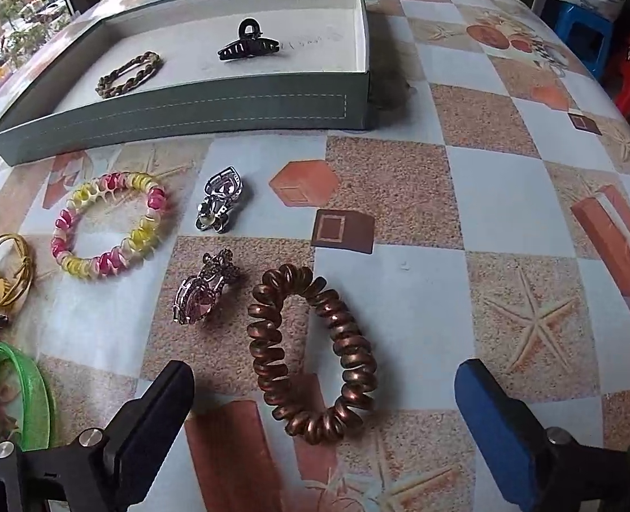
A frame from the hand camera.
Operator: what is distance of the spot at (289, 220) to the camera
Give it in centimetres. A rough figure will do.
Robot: 15
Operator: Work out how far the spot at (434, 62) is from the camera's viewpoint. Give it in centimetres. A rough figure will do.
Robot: 22
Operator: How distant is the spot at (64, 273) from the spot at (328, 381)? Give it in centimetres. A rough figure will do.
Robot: 14
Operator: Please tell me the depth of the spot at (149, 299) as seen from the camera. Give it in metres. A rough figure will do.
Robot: 0.14
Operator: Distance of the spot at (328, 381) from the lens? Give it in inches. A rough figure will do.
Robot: 5
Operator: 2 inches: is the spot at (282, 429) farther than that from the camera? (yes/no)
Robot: yes
